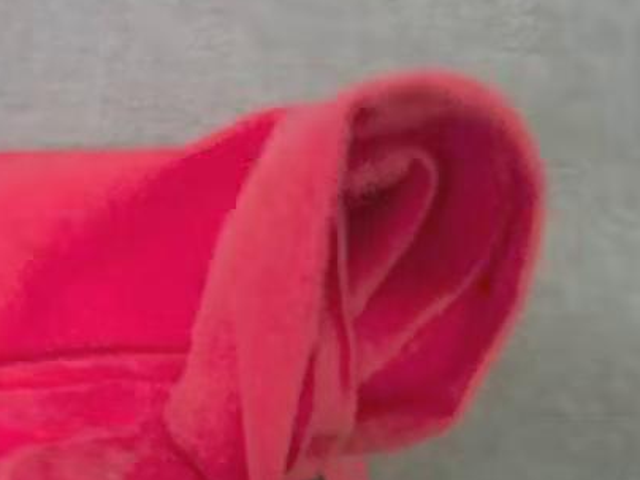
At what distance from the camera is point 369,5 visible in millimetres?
202

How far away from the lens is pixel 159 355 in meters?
0.173

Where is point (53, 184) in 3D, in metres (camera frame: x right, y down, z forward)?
(-0.063, -0.013, 0.184)

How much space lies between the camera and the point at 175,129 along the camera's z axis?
0.657 ft

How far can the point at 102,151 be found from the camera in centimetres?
20.2

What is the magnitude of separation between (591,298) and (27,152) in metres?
0.142

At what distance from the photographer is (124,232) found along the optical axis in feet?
0.583

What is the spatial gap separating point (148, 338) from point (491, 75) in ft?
0.330

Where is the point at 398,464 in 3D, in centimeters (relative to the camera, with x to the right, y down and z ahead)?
(1.8, 5.1, 17.7)

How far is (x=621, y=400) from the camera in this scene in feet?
0.569

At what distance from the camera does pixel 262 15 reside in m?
0.205

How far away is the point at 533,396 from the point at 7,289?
122 mm

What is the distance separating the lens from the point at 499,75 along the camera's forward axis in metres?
0.193

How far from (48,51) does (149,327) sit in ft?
0.282

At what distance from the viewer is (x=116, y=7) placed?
0.693ft

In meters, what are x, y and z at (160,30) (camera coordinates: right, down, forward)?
(-0.041, -0.054, 0.208)
